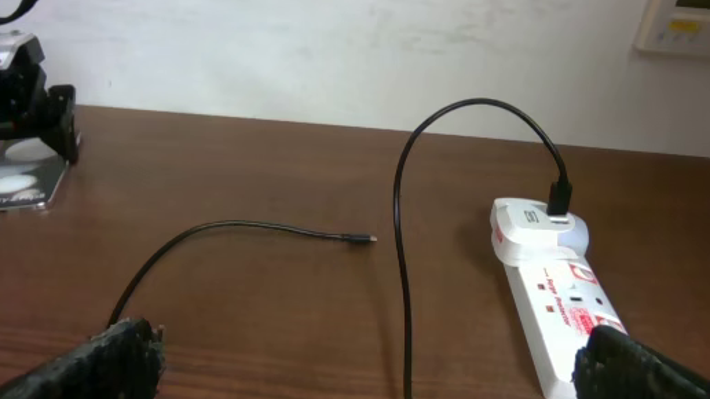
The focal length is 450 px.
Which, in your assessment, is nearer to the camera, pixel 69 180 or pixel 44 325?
pixel 44 325

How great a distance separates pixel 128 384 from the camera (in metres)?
0.09

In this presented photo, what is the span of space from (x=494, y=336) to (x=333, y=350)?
0.12 metres

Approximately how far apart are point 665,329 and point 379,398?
9.03 inches

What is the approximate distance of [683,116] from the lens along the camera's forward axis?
1.908ft

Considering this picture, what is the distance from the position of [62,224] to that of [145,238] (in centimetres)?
7.7

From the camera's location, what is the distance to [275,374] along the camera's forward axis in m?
0.28

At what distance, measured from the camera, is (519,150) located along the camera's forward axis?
59.0 centimetres

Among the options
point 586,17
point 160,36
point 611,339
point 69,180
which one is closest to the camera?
point 611,339

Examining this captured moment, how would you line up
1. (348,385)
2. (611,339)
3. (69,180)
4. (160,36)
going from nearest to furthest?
(611,339)
(348,385)
(69,180)
(160,36)

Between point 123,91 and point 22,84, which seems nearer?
point 22,84

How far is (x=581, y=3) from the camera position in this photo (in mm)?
514

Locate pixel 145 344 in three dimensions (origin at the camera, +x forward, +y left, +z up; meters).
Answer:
(0.094, 0.043, -0.029)

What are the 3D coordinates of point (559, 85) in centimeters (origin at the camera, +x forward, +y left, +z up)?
(57.0, -27.0, 15.0)

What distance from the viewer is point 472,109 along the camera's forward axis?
59.8 centimetres

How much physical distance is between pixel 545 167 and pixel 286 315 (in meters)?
0.39

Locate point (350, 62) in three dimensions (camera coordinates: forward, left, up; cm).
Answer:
(57.2, 0.6, 17.8)

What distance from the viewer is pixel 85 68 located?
0.60 meters

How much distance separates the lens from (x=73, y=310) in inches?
12.62

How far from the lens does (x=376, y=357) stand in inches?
11.84

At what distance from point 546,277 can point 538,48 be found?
1.124ft

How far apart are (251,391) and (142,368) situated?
7.92 inches
